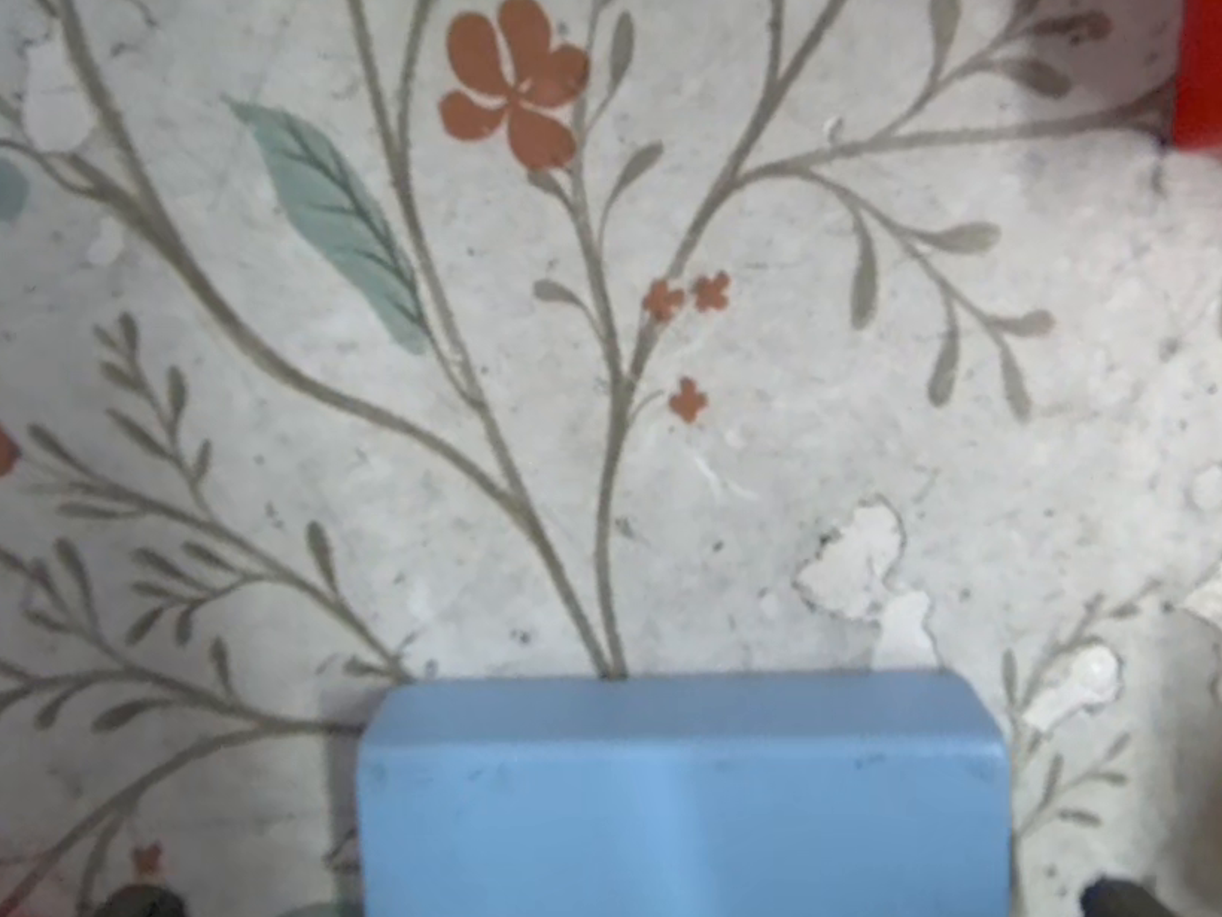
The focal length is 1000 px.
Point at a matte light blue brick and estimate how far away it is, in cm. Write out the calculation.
Position in the image: (687, 861)
Endpoints: (360, 865), (1012, 854)
Span in the image = √((1012 - 360)² + (865 - 854)²) = 652 px
Physical span ≈ 6.2 cm
Distance = focal length · physical span / span in the image = 1000 · 6.2 / 652 = 9.5 cm
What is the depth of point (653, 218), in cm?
9.5
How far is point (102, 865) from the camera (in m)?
0.106
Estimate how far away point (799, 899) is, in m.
0.094
